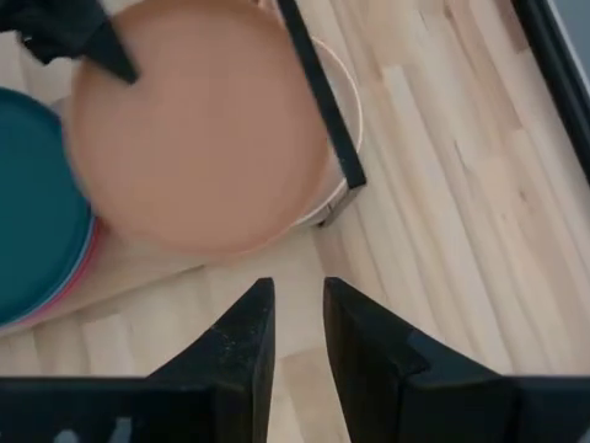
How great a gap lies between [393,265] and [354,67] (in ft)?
0.695

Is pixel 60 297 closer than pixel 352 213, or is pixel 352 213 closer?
pixel 60 297

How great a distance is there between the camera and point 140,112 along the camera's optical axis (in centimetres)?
27.2

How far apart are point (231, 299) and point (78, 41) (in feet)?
0.821

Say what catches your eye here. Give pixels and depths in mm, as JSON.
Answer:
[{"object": "black shelf bar", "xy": [320, 100], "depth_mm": 236}]

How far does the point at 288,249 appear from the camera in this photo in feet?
1.301

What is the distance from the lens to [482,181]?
0.413 metres

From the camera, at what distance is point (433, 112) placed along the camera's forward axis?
42.5 cm

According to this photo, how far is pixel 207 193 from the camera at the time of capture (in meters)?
0.278

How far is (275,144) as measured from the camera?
285 mm

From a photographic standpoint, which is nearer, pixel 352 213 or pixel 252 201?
pixel 252 201

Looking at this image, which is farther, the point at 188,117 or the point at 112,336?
the point at 112,336

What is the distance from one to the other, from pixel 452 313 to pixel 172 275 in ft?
0.867

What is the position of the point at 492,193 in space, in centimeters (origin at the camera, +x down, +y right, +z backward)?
(-2.7, 19.5, -41.1)

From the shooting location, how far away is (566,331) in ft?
1.280

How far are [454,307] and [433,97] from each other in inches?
8.37

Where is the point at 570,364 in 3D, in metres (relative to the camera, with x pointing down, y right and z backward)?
(0.132, 0.253, -0.385)

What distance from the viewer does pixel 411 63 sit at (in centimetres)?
43.4
